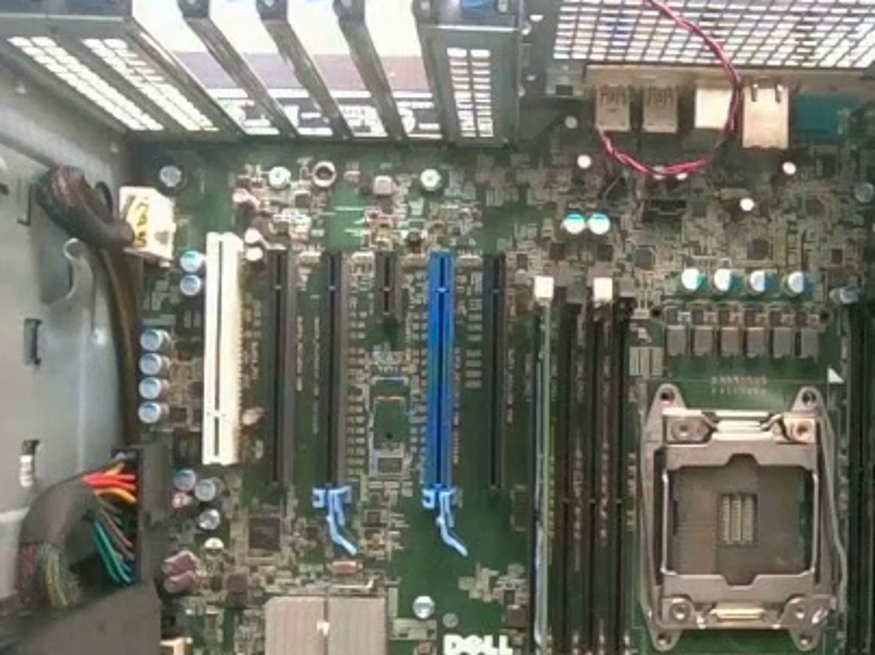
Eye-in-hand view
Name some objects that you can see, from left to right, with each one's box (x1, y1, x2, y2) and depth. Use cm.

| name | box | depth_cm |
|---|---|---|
| black cable bundle | [17, 460, 137, 607] | 29.0 |
| black cable bundle | [33, 167, 141, 442] | 27.1 |
| silver CPU socket | [641, 384, 840, 651] | 33.6 |

